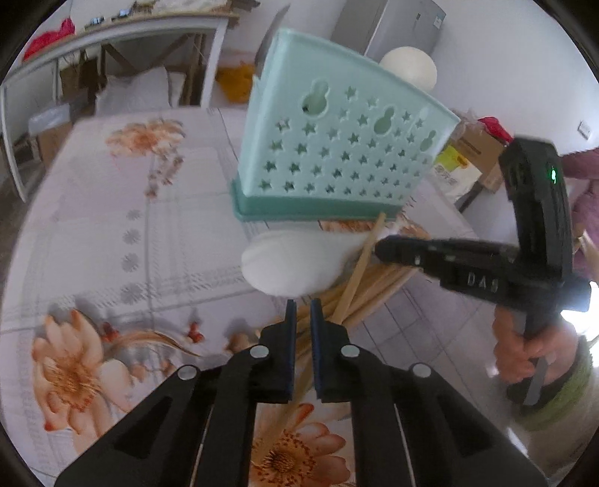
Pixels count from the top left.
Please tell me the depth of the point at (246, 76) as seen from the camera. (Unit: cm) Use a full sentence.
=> The depth of the point at (246, 76) is 111.6 centimeters.
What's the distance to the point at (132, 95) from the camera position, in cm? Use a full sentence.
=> The camera is separated from the point at (132, 95) by 74.1 centimeters.
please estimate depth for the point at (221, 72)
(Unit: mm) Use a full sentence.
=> In this image, the depth of the point at (221, 72) is roughly 1138 millimeters.
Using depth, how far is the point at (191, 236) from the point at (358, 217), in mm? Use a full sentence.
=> The point at (358, 217) lies at a distance from the point at (191, 236) of about 154 millimeters.
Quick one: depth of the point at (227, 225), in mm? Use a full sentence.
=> The depth of the point at (227, 225) is 170 millimeters.
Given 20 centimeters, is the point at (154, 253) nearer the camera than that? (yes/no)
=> Yes.
